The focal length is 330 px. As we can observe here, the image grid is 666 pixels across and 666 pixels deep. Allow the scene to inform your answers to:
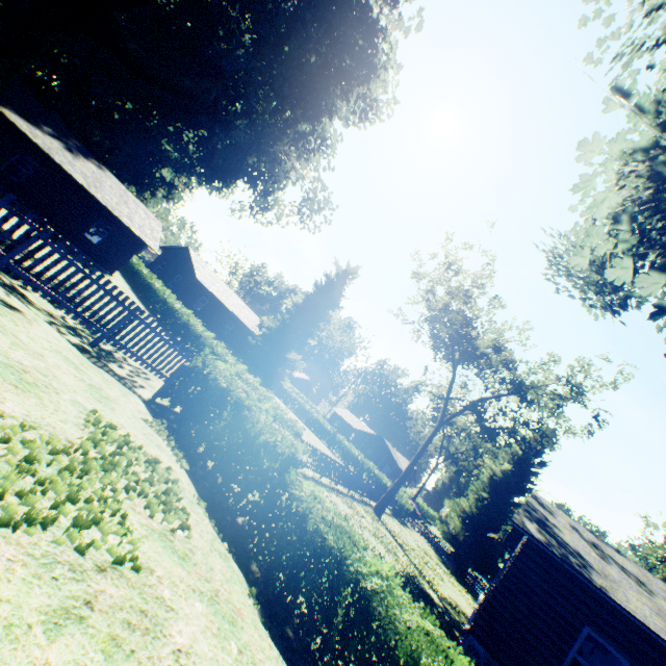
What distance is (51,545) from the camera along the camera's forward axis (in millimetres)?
2008

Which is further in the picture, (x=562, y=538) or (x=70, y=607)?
(x=562, y=538)

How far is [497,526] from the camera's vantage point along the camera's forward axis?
3023 centimetres

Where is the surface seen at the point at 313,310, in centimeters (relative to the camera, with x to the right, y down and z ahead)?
(-251, -292, 4341)

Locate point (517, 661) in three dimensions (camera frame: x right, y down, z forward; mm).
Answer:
(5257, 9343, 9477)

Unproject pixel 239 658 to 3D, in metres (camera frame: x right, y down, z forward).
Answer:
(-0.72, 2.53, 2.59)

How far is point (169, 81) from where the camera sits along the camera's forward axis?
16.5 m

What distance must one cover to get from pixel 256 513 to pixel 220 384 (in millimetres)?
3617

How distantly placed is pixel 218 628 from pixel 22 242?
793cm

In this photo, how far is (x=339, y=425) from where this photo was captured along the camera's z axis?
7538cm

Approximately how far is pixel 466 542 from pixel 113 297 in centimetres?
3464

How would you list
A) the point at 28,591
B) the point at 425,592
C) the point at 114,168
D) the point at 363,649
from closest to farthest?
the point at 28,591 < the point at 363,649 < the point at 425,592 < the point at 114,168

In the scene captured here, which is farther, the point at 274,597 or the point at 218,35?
the point at 218,35

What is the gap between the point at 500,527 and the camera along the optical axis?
30.2 m

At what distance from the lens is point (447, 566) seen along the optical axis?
100 feet

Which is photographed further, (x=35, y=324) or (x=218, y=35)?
(x=218, y=35)

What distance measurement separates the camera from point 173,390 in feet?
34.6

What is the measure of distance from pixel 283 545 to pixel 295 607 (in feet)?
3.02

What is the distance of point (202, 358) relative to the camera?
10.4m

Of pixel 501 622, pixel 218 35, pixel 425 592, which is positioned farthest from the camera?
pixel 218 35

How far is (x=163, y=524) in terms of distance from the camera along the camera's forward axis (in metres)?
3.34

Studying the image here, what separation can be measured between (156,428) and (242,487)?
2.28 metres

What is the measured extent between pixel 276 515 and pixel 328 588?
1.72 metres
